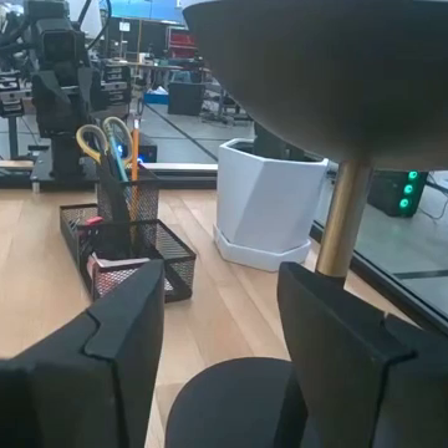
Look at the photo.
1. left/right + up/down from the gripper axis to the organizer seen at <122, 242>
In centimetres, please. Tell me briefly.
Move 8.4 cm left and 13.7 cm down.
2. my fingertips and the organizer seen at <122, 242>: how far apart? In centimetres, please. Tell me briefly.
Roughly 38.4 cm.
